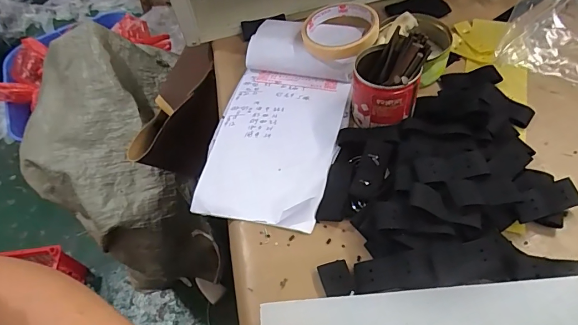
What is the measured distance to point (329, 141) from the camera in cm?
39.9

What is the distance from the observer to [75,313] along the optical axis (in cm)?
26.8

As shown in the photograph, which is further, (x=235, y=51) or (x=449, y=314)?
(x=235, y=51)

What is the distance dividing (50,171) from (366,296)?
0.81m

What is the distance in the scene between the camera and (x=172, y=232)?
0.85 m

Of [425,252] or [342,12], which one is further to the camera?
[342,12]

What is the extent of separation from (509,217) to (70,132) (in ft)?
2.87

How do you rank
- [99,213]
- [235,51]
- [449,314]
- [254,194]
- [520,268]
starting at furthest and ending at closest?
[99,213] → [235,51] → [254,194] → [520,268] → [449,314]

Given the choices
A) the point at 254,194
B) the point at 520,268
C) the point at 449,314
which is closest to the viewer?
the point at 449,314

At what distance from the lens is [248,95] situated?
0.46 metres

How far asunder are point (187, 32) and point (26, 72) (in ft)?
4.33

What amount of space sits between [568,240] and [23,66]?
1795 mm

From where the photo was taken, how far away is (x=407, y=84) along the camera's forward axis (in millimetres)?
361

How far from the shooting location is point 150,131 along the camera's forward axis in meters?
0.68

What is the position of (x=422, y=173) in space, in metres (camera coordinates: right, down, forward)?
(0.114, 0.010, 0.330)

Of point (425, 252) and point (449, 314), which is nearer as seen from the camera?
point (449, 314)

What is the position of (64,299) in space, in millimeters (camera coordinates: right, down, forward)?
(-162, 99, 281)

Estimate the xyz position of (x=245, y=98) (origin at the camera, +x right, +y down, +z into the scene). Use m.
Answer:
(-0.051, -0.075, 0.456)

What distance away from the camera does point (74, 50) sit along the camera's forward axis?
935mm

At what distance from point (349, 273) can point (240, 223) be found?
0.367ft

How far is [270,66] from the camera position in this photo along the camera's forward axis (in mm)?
475

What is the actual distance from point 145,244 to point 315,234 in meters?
0.59

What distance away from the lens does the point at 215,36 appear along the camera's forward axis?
574 mm
